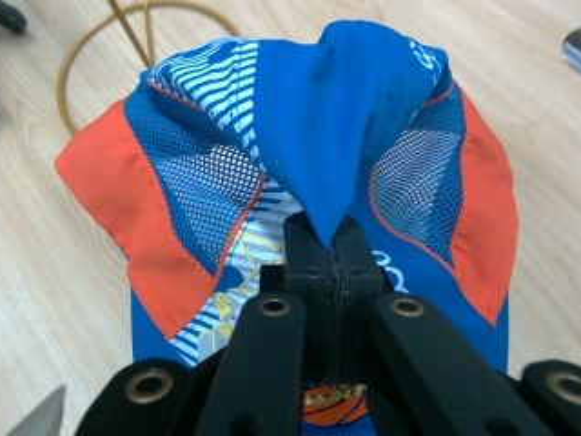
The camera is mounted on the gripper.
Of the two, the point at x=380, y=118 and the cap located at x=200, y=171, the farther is the cap located at x=200, y=171.
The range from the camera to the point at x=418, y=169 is 6 inches.
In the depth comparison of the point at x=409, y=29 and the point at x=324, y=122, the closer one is the point at x=324, y=122.
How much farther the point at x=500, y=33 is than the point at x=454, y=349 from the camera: 10 inches.
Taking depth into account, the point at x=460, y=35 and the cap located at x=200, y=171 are 11 inches apart.
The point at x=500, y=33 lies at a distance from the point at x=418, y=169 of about 10 inches.
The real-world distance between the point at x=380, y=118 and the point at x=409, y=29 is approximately 10 inches.
